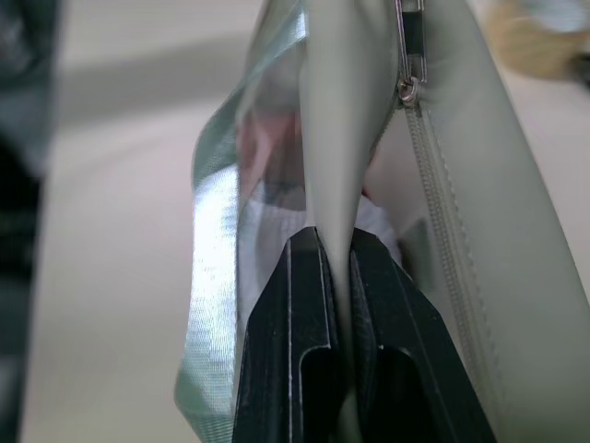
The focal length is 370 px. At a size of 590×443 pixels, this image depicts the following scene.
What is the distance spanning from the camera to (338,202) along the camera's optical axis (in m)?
0.08

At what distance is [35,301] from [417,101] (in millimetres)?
281

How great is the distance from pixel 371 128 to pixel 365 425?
0.06m

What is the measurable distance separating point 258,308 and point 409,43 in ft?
0.28

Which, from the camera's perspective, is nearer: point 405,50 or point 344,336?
point 344,336

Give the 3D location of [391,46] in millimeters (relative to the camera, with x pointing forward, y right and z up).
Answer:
(96, 27, 46)

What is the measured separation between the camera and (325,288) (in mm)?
66

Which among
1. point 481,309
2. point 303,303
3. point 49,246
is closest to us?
point 303,303

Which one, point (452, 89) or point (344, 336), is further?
point (452, 89)

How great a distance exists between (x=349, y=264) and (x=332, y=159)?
0.02m

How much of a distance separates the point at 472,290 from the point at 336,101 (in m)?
0.06

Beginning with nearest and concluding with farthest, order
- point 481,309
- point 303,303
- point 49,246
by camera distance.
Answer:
point 303,303 → point 481,309 → point 49,246

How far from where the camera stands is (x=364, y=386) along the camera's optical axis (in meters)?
0.06

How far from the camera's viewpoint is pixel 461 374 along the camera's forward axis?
0.06 metres

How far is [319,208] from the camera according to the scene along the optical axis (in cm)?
7.8

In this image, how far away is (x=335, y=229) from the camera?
0.249 ft

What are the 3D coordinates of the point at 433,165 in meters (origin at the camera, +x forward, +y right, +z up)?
(0.094, 0.037, 0.014)

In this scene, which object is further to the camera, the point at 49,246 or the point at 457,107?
the point at 49,246

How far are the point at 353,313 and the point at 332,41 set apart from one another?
6.6 cm

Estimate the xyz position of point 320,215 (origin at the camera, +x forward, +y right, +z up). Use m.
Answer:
(0.078, 0.006, 0.001)

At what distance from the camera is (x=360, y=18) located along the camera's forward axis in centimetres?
9.3

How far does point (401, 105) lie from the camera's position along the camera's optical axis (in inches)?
4.06

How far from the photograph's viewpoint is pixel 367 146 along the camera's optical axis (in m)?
0.09
